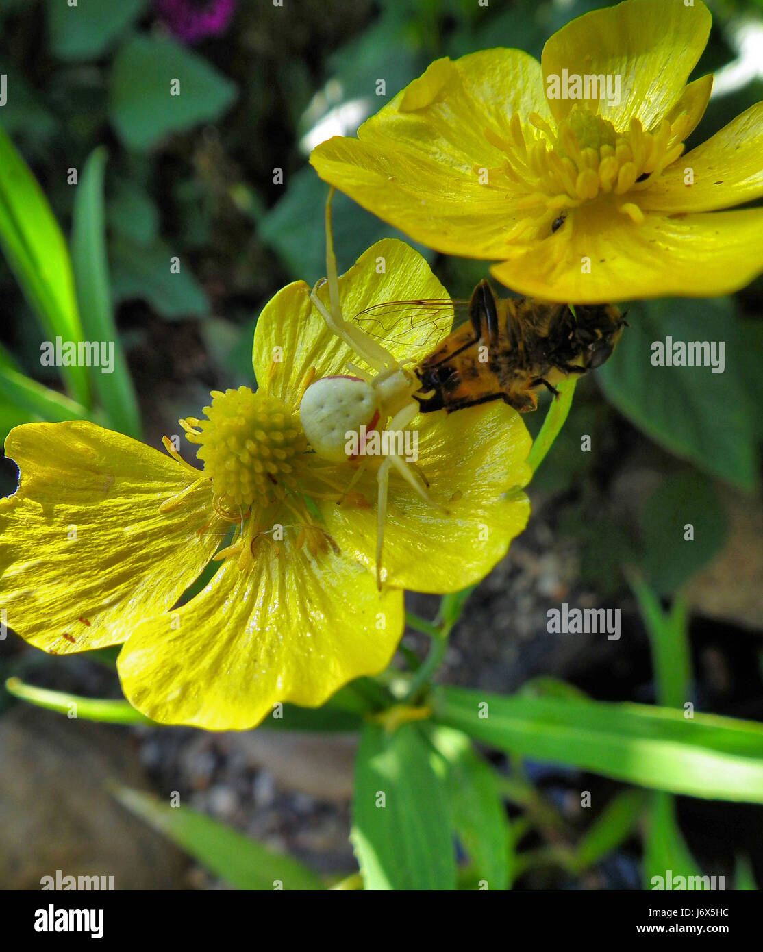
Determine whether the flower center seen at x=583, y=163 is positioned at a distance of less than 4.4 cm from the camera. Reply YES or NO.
NO

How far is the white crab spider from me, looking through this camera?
Approximately 5.5 cm

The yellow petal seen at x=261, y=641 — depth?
Approximately 5.9 cm

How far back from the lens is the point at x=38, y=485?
Approximately 6.3 cm

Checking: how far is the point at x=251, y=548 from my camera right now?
Approximately 6.5 cm

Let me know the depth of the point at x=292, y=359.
Approximately 6.9 cm

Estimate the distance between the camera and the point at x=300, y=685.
Approximately 5.4 cm

